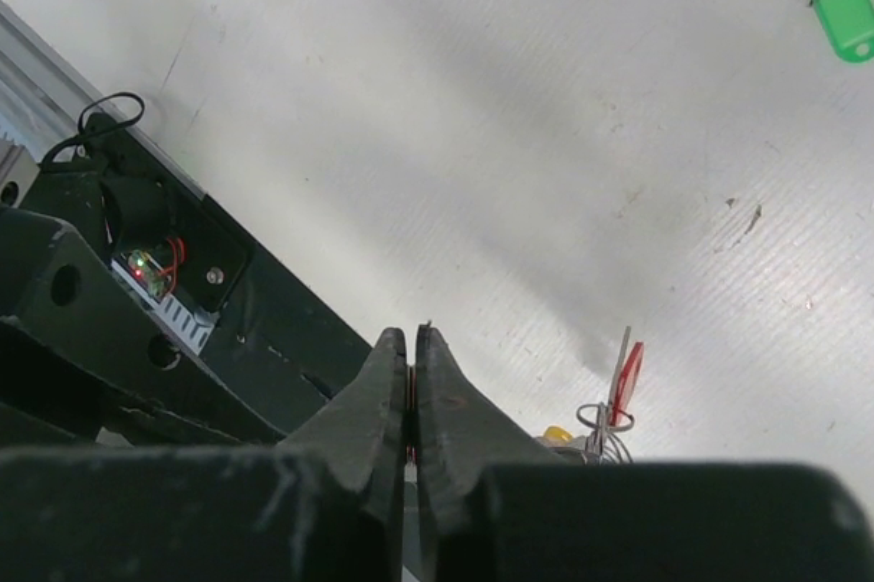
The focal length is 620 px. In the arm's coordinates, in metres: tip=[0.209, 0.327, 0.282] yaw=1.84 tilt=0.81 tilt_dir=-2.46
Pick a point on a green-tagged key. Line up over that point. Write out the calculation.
Green-tagged key: pixel (845, 10)
Going straight down, the gripper lands at: (581, 230)
Gap right in the image: about 0.131 m
Gap up in the image: about 0.119 m
Image right, in the arm's axes = (cos(yaw), sin(yaw)) = (cos(1.84), sin(1.84)) = (-0.266, 0.964)
Image up, in the arm's axes = (-sin(yaw), cos(yaw)) = (-0.964, -0.266)
Move = gap right * image right + gap up * image up = 0.131 * (-0.266, 0.964) + 0.119 * (-0.964, -0.266) = (-0.150, 0.095) m
Goal = tip + move = (0.209, 0.327) + (-0.150, 0.095) = (0.059, 0.422) m
Length of the move = sqrt((-0.150)^2 + 0.095^2) = 0.178 m
Already lined up (within 0.02 m)? 0.178 >= 0.02, so no
